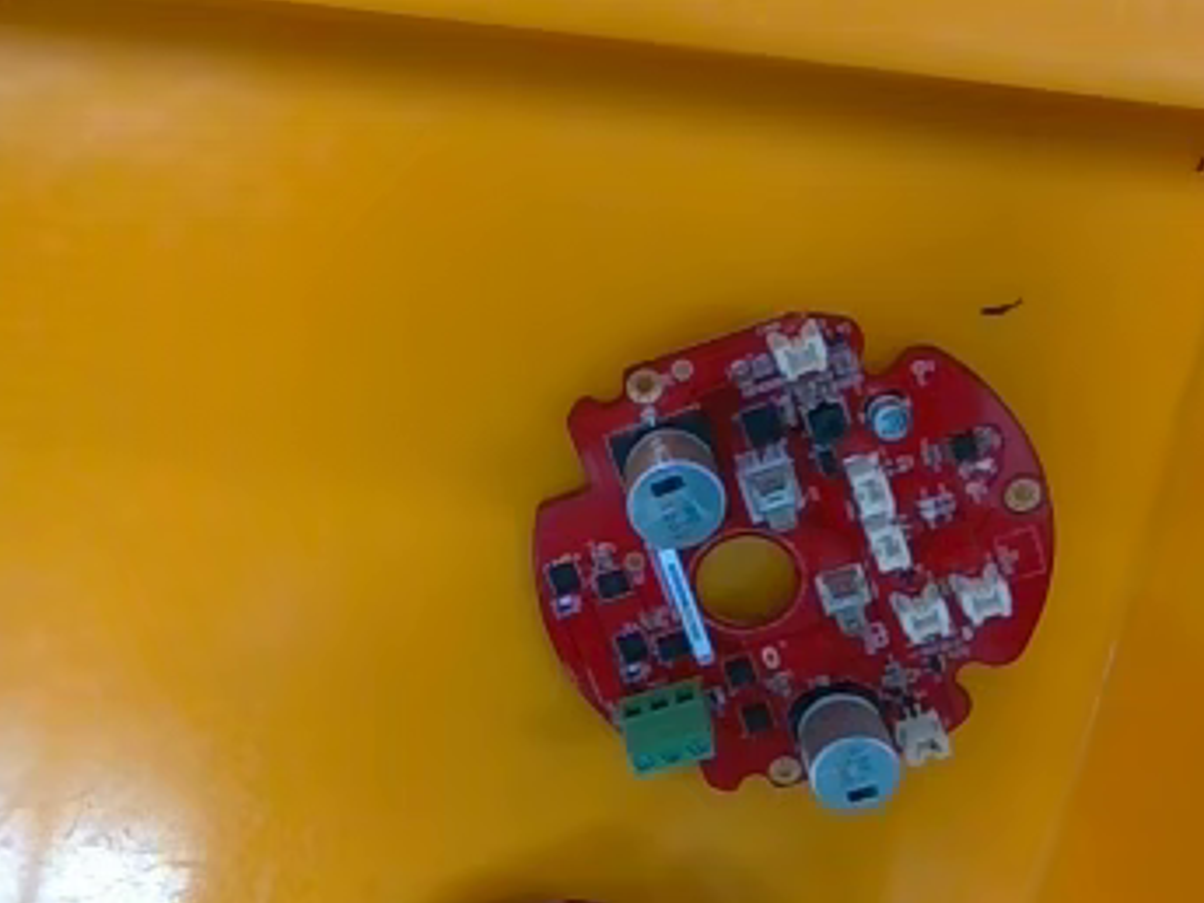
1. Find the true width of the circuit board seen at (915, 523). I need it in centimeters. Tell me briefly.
9.1 centimeters wide.
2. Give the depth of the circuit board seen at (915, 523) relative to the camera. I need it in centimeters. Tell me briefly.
24.0 centimeters from the camera.
